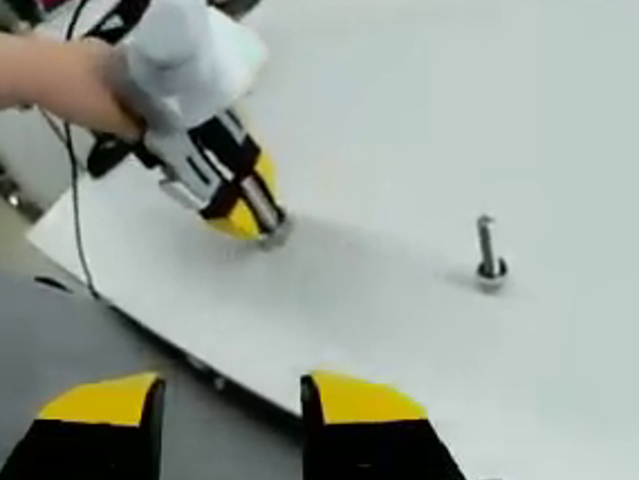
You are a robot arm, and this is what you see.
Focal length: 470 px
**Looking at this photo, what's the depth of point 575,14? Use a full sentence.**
Seen from the camera, point 575,14 lies at a depth of 0.436 m.

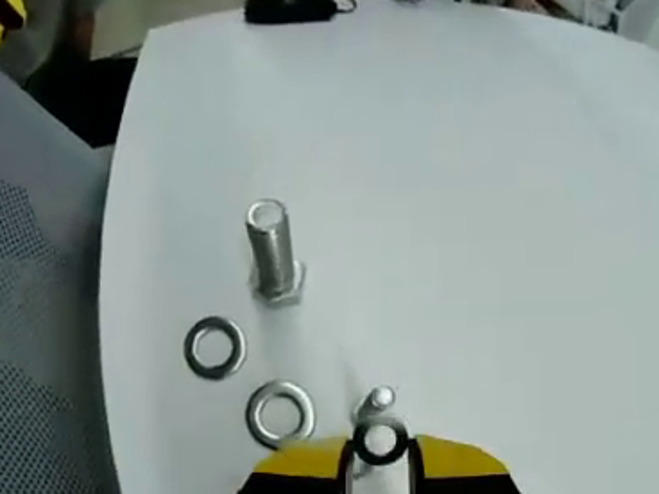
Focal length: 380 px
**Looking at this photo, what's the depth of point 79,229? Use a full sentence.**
Seen from the camera, point 79,229 lies at a depth of 0.245 m.

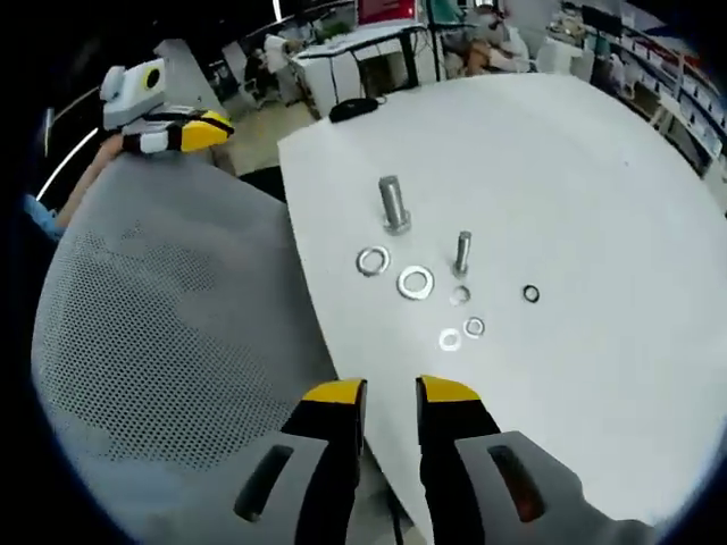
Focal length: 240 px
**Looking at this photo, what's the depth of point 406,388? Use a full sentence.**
Seen from the camera, point 406,388 lies at a depth of 0.188 m.

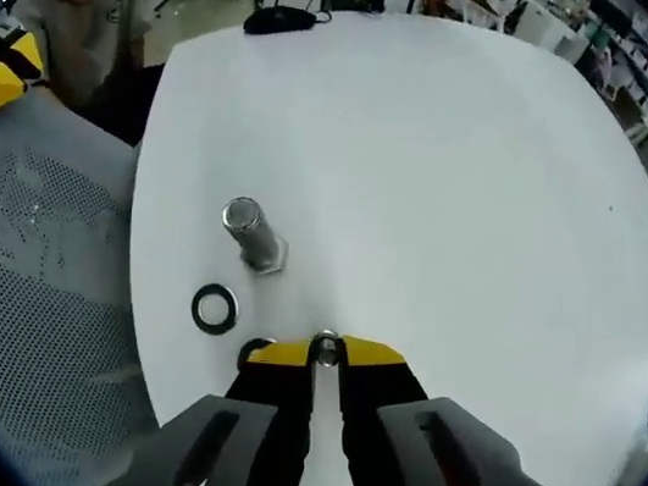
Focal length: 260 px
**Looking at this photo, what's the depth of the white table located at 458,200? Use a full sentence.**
Seen from the camera, the white table located at 458,200 lies at a depth of 0.201 m.

